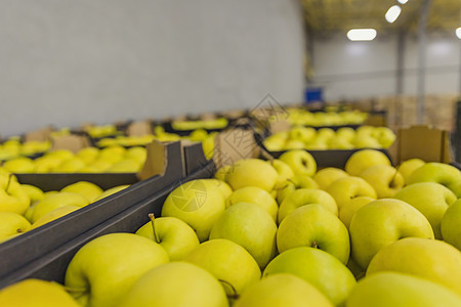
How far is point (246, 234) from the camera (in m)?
0.385
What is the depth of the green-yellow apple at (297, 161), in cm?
71.7
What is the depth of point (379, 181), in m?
0.569
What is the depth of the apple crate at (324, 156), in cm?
75.6
